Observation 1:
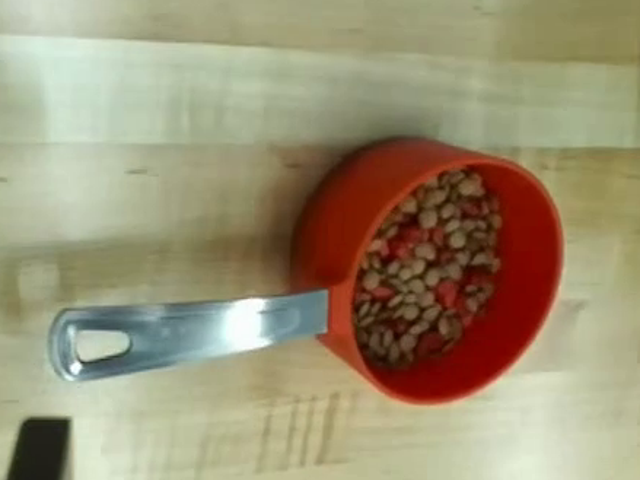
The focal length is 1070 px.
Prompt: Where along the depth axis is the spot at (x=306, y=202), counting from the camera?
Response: Its depth is about 0.31 m.

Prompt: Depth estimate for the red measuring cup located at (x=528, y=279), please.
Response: That's 0.33 m.

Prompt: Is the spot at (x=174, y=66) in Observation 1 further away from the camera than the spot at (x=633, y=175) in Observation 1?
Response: No

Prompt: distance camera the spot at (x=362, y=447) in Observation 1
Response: It's about 0.35 m away.

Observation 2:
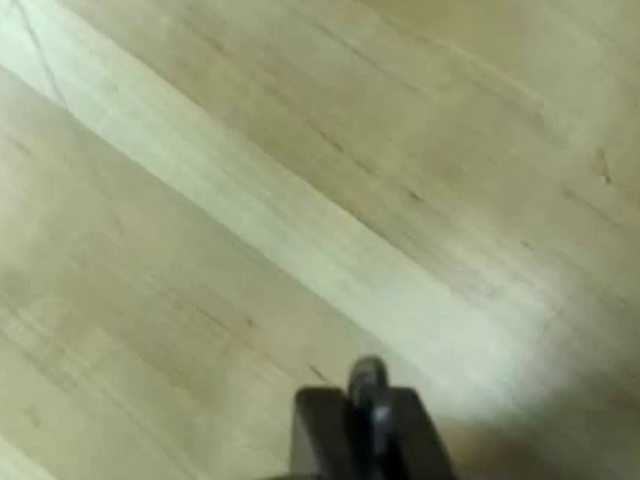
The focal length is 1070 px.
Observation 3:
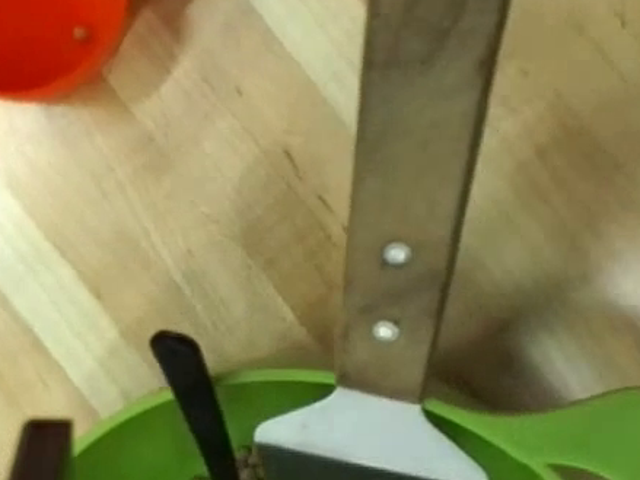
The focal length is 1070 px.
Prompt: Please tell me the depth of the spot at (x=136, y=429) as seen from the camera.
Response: It's about 0.31 m away.

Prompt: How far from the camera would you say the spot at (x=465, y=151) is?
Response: Estimated at 0.23 m.

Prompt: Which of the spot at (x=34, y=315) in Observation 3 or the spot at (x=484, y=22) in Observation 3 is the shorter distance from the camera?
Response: It looks like the spot at (x=484, y=22) in Observation 3 is nearer.

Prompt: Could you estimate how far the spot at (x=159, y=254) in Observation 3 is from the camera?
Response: I'd say 0.37 m.

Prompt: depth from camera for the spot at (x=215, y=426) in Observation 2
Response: 0.35 m from the camera.

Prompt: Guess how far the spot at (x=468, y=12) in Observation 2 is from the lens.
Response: 0.34 m from the camera.

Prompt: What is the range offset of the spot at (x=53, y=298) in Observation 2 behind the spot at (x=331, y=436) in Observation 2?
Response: Roughly 0.20 m.

